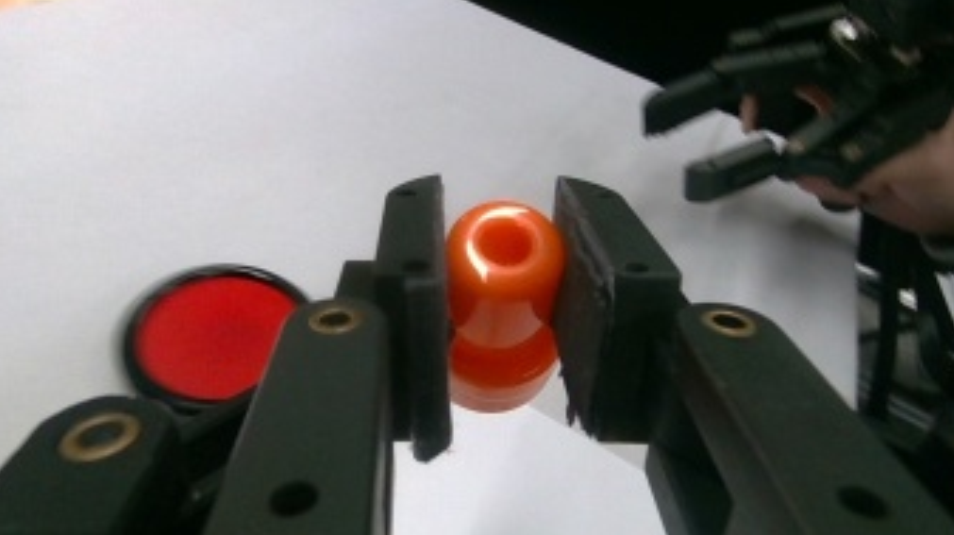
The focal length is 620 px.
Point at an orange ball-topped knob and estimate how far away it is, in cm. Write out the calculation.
Location: (502, 239)
Edge pixels: (505, 202), (505, 409)
Apparent size = 409 - 202 = 207 px
True size: about 3.8 cm
Distance = focal length * true size / apparent size = 620 * 3.8 / 207 = 11.4 cm
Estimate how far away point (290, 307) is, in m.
0.23
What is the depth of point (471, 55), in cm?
44.6
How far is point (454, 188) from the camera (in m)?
0.33
